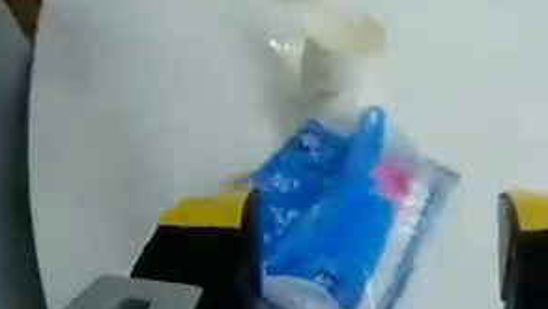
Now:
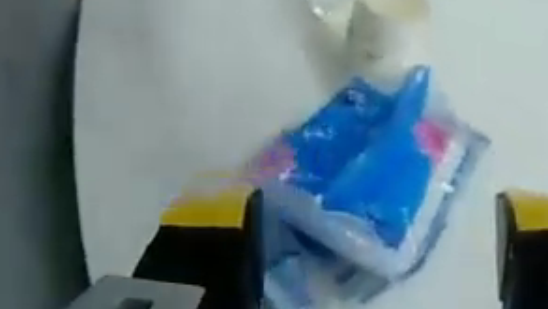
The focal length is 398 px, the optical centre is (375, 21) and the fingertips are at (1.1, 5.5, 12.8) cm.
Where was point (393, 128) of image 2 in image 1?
[349, 174]
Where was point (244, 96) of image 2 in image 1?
[196, 142]
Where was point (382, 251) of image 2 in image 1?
out of view
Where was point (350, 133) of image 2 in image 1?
[304, 183]
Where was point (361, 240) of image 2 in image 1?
[313, 305]
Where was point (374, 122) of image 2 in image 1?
[329, 169]
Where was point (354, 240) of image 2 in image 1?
[305, 305]
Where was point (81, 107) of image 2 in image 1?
[35, 156]
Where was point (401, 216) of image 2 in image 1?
[360, 270]
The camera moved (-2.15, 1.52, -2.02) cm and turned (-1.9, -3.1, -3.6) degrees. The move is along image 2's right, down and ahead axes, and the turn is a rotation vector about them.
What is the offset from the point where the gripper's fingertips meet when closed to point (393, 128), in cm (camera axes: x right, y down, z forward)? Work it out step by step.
In image 1: (349, 174)
Lens distortion: too large to triangulate
Depth by eye ~ 23.7 cm
Right of the camera = (x - centre x) * depth / focal length = (393 - 375) * 23.7 / 398 = 1.1 cm
Down from the camera = (y - centre y) * depth / focal length = (128 - 21) * 23.7 / 398 = 6.4 cm
From the fingertips = (right, down, depth) - fingertips = (1.1, 6.4, 23.7) - (1.1, 5.5, 12.8) = (0.0, 0.9, 10.9) cm
If I closed now, would that point be between the fingertips? no
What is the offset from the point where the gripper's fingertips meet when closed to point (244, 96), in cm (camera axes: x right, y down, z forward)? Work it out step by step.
In image 1: (196, 142)
Lens distortion: too large to triangulate
Depth by eye ~ 30.1 cm
Right of the camera ~ -10.5 cm
Down from the camera ~ 5.9 cm
From the fingertips = (right, down, depth) - fingertips = (-10.5, 5.9, 30.1) - (1.1, 5.5, 12.8) = (-11.6, 0.4, 17.3) cm
If I closed now, would that point be between the fingertips? no
